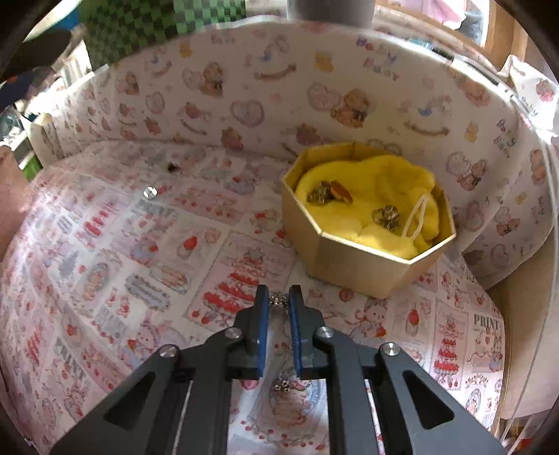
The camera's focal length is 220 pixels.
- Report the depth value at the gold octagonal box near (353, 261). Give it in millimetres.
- 106 millimetres.
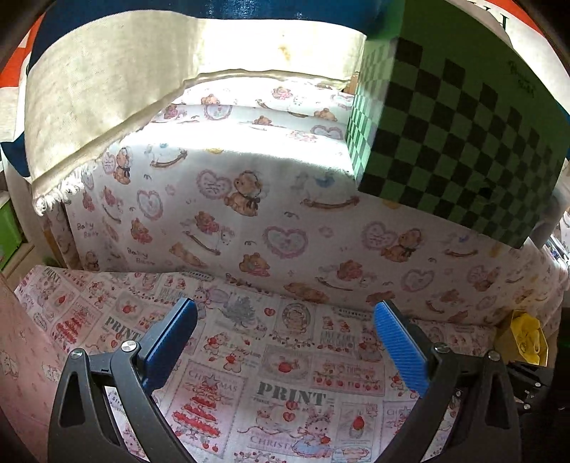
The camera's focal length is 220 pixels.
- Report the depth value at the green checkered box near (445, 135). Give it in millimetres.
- 83 millimetres.
